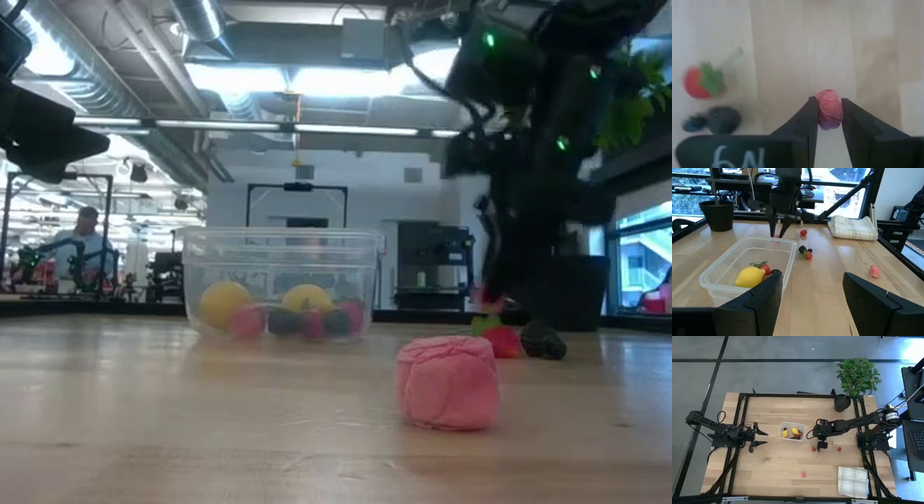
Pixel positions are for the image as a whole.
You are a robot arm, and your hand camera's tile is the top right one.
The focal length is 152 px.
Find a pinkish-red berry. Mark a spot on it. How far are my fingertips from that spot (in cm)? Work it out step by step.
Where the fingertips would meet: pixel (828, 109), depth ≈ 10.9 cm
Pinkish-red berry: pixel (828, 108), depth ≈ 9.9 cm
Ahead = object depth - fingertip depth = 9.9 - 10.9 = -1.0 cm
Right of the fingertips ≈ -0.1 cm
Down from the fingertips ≈ -0.2 cm
Distance = √(ahead² + right² + down²) = √((-1.0)² + (-0.1)² + (-0.2)²) = 1.0 cm
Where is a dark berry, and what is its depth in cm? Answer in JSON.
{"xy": [721, 118], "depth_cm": 11.3}
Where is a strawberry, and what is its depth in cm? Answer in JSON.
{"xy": [700, 81], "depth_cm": 11.5}
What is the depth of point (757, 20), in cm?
14.0
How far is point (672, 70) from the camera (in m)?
0.126
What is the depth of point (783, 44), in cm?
14.2
